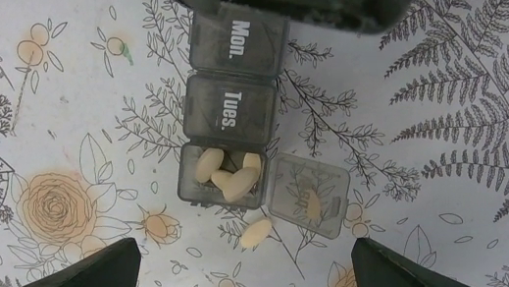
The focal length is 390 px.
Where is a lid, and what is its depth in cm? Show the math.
Position in the image: (229, 109)
Opposite edges: (185, 104), (272, 115)
Span in pixels = √((272 − 185)² + (115 − 104)²) = 88 px
Physical span ≈ 3.8 cm
Distance = focal length × physical span ÷ span in pixels = 390 × 3.8 ÷ 88 = 16.8 cm
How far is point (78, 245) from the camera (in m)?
0.205
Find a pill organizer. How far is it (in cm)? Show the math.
Position in the image: (241, 40)
Opposite edges: (190, 34), (285, 46)
Span in pixels = √((285 − 190)² + (46 − 34)²) = 96 px
Physical span ≈ 3.9 cm
Distance = focal length × physical span ÷ span in pixels = 390 × 3.9 ÷ 96 = 15.8 cm
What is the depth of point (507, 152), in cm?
18.4
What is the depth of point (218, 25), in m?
0.155
